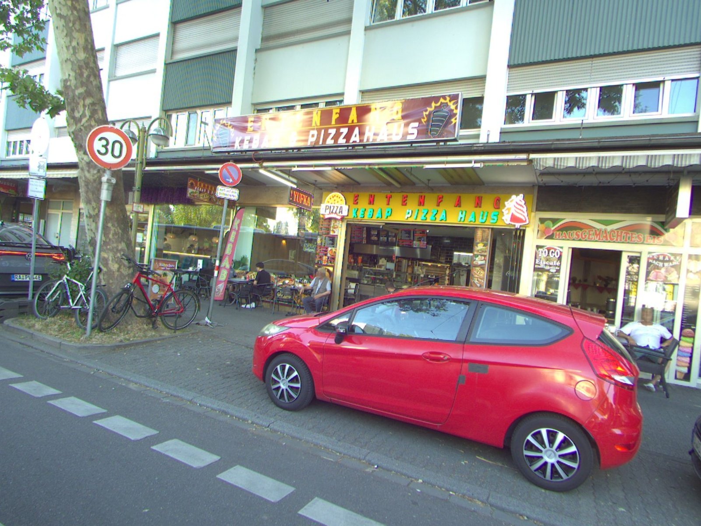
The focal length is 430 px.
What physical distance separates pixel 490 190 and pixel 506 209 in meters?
0.56

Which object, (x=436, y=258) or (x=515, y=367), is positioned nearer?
(x=515, y=367)

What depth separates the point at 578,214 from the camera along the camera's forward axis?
8630mm

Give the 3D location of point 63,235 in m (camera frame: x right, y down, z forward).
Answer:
(-11.73, -1.10, 17.18)

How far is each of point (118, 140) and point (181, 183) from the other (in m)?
7.31

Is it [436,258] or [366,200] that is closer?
[366,200]

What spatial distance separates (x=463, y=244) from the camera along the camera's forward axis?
15.5 meters

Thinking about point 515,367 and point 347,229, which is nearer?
point 515,367

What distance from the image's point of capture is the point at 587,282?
1294 centimetres

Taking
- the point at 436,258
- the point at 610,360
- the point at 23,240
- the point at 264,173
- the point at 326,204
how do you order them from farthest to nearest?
the point at 436,258 > the point at 326,204 > the point at 264,173 > the point at 23,240 > the point at 610,360

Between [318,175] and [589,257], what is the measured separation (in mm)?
7877

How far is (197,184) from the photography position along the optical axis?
1132cm

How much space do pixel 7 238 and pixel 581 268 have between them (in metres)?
14.2

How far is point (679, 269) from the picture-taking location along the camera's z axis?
25.9 feet

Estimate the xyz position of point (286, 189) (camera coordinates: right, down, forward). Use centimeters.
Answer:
(-177, -195, 1189)

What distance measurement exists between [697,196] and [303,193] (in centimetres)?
766

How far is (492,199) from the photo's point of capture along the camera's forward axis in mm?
9338

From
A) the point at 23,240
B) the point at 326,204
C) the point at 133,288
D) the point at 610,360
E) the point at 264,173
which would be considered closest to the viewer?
the point at 610,360

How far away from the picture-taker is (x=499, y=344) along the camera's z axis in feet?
12.1

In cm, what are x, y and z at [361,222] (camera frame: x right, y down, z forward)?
(26, -97, 1077)

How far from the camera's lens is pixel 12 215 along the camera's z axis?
64.0 feet

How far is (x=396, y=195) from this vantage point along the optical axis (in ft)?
34.0

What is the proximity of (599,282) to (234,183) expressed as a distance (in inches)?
434
